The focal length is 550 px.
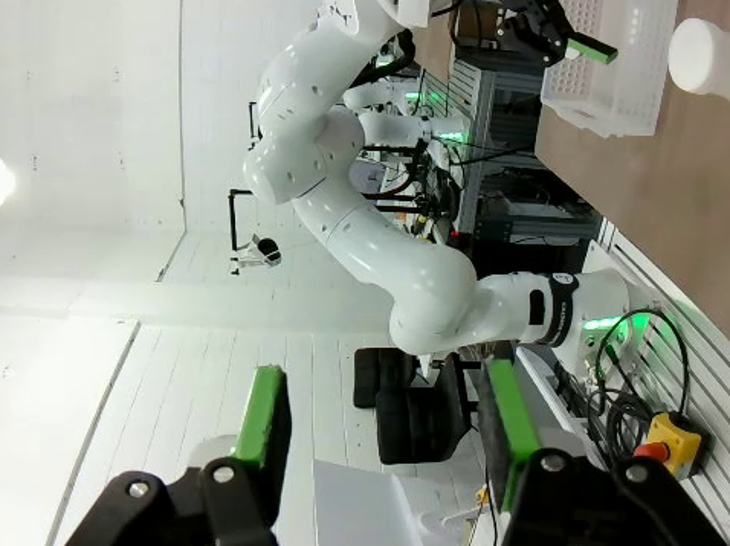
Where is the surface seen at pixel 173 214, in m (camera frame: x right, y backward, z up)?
(-1.533, -4.235, 0.461)

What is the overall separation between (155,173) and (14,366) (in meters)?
1.919

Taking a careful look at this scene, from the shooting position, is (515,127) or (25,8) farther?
(25,8)

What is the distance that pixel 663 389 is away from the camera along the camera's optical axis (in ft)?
2.501

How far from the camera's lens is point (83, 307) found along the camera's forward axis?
3.339m

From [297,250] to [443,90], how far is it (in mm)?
2418

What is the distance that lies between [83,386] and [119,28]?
2498 millimetres

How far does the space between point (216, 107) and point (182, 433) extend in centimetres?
240.1

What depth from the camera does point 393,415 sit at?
113.52 inches

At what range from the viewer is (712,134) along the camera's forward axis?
19.46 inches

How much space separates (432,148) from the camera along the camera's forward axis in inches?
77.45

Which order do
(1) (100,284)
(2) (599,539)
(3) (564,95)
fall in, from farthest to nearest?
(1) (100,284) > (3) (564,95) > (2) (599,539)

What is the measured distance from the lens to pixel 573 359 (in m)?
0.899

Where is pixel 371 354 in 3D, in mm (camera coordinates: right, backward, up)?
(42, -3320, -494)

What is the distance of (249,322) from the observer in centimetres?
354.5

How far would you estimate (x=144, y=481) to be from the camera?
0.304ft

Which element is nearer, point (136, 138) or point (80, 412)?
point (80, 412)

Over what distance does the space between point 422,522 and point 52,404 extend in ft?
7.227

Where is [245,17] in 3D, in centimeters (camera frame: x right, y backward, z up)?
(-85.0, -356.6, 180.2)

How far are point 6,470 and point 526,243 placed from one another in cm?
268.8

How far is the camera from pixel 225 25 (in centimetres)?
357.0

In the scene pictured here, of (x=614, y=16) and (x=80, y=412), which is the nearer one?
(x=614, y=16)

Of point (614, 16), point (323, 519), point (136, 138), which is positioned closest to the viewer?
point (614, 16)
